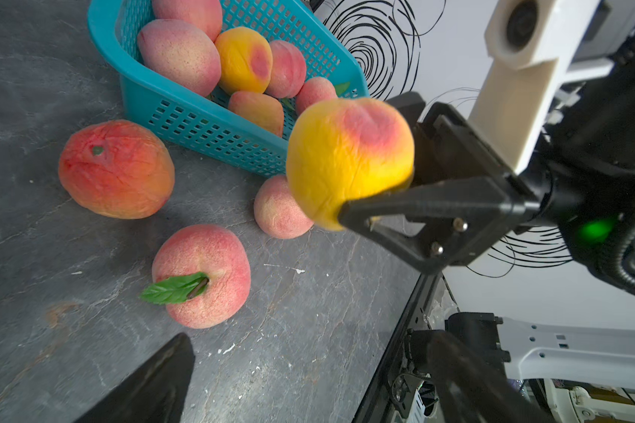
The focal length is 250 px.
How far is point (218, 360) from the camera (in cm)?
23.8
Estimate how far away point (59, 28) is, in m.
0.234
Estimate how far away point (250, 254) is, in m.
0.300
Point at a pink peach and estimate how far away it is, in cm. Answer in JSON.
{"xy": [205, 249], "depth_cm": 19.5}
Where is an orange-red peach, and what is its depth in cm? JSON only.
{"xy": [115, 162], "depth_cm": 17.3}
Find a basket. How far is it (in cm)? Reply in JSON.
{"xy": [193, 122], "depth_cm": 22.8}
